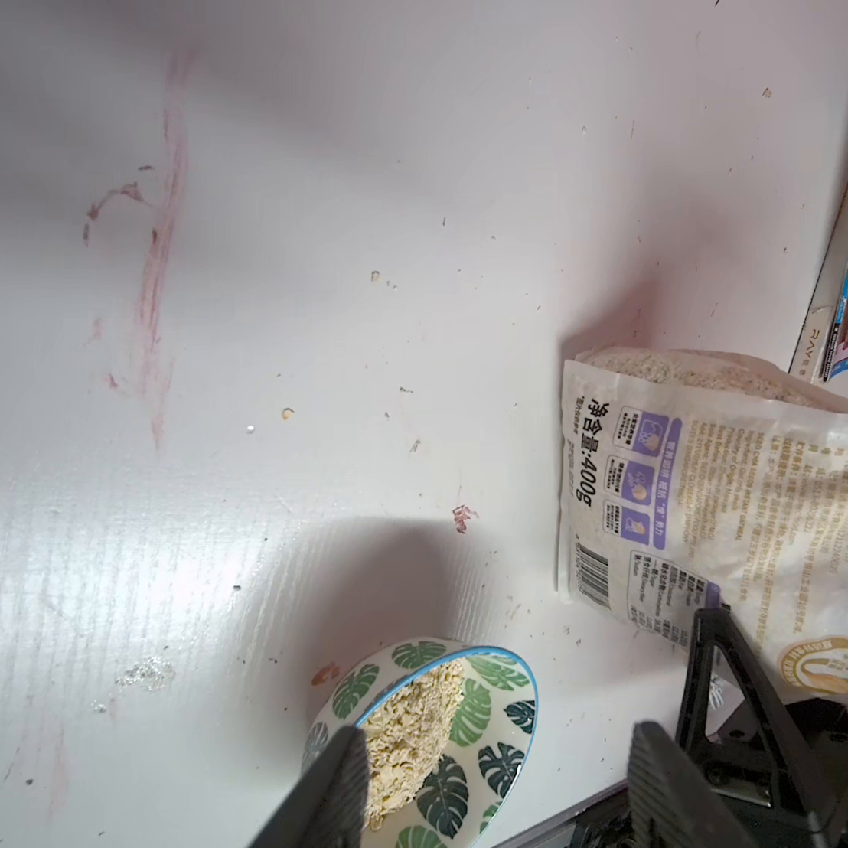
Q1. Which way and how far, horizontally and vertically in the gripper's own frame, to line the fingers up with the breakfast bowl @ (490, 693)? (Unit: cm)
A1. 0.4 cm to the left, 13.2 cm down.

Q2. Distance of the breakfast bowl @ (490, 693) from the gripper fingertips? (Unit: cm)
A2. 18.0 cm.

